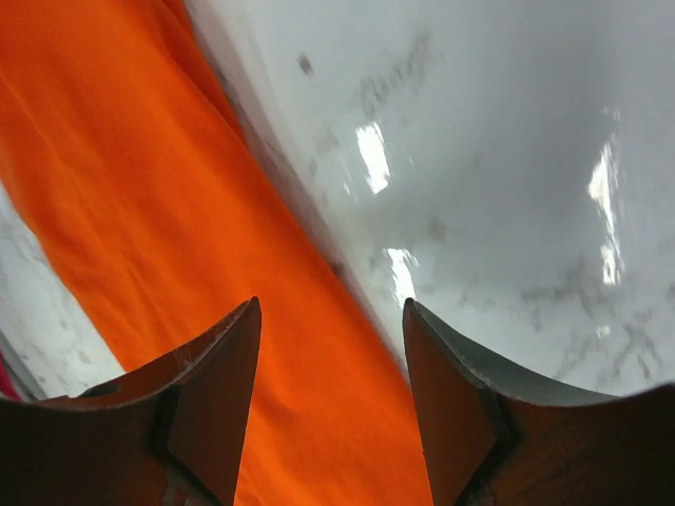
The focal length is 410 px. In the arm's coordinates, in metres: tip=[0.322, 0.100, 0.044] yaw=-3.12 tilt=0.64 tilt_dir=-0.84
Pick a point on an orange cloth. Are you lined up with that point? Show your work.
Orange cloth: pixel (130, 173)
Going straight down, the gripper lands at: (363, 276)
Error right in the image ≈ -0.118 m
Error up in the image ≈ 0.037 m
Image right, in the arm's axes = (cos(yaw), sin(yaw)) = (cos(-3.12), sin(-3.12)) = (-1.000, -0.022)
Image up, in the arm's axes = (-sin(yaw), cos(yaw)) = (0.022, -1.000)
Move = error right × image right + error up × image up = -0.118 × (-1.000, -0.022) + 0.037 × (0.022, -1.000) = (0.119, -0.034) m
Target = tip + move = (0.322, 0.100) + (0.119, -0.034) = (0.441, 0.066) m
Distance to move = √(0.119² + (-0.034)²) = 0.124 m
Lined up (within 0.02 m)? 0.124 ≥ 0.02, so no
